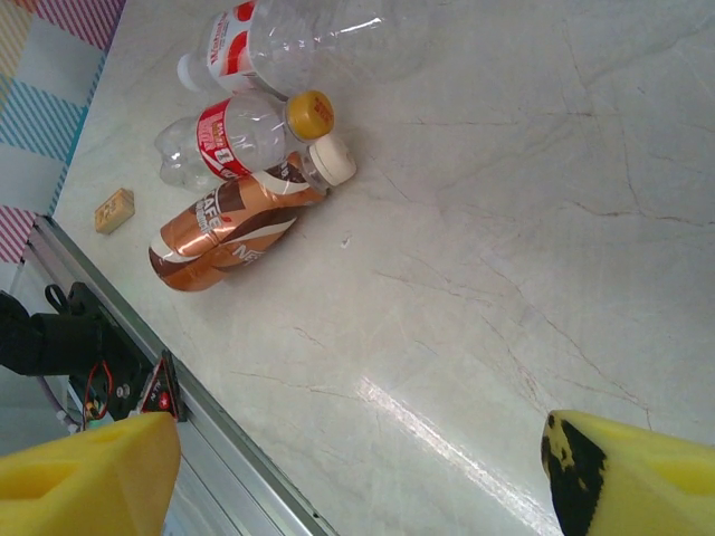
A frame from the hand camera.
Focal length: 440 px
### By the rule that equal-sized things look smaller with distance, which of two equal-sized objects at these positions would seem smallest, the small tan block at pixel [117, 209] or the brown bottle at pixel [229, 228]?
The small tan block

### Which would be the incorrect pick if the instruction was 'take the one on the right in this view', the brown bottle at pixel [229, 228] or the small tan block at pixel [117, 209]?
The small tan block

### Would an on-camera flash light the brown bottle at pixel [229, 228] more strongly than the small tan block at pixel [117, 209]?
Yes

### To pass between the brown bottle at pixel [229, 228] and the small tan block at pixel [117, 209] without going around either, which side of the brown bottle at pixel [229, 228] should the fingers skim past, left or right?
Left

